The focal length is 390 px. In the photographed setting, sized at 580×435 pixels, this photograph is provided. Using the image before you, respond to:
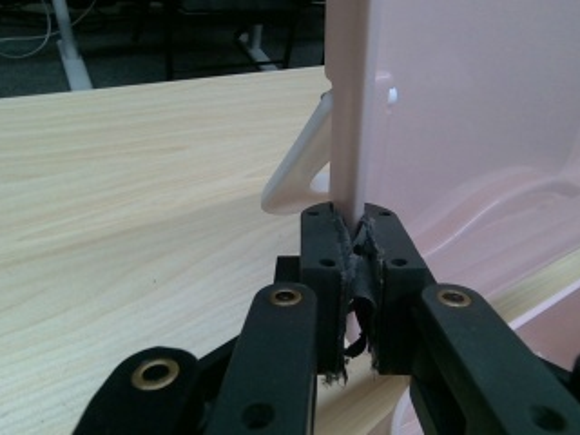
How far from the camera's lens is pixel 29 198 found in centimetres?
30.8

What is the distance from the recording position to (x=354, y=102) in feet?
0.309

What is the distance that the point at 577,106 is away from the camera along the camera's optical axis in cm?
19.6

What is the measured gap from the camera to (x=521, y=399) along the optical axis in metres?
0.049

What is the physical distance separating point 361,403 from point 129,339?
0.489ft

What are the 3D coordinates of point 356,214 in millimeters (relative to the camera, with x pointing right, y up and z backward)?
(19, 1, -113)

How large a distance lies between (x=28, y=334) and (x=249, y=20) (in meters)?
1.205

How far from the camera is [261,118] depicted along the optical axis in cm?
43.2

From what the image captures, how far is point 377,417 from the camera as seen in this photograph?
0.780 feet

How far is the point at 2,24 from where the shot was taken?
5.294 ft

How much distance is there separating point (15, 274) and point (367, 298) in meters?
0.267

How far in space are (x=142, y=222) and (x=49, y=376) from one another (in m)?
0.121

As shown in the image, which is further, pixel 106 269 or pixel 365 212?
pixel 106 269

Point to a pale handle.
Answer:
(294, 182)

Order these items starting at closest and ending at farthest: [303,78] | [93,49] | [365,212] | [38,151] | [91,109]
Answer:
[365,212], [38,151], [91,109], [303,78], [93,49]

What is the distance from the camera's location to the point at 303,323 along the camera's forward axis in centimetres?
6.6

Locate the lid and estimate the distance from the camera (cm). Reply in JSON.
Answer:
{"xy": [490, 109], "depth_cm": 17.5}

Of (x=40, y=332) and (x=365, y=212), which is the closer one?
(x=365, y=212)

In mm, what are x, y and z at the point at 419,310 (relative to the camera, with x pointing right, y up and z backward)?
(24, -18, -73)
